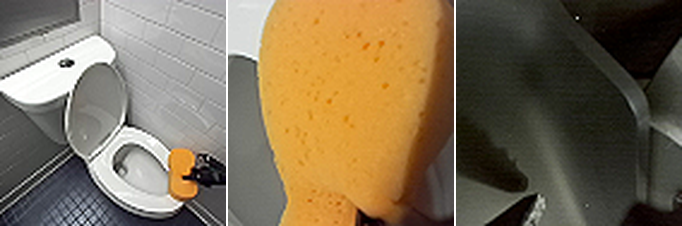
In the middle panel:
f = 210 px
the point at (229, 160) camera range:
376 millimeters.
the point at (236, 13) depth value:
291 millimeters.
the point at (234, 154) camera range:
379 millimeters.
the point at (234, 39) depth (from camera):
293 millimeters.
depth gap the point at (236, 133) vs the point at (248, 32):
110 millimeters.
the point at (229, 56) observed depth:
314 millimeters.
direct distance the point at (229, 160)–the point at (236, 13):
243 millimeters.
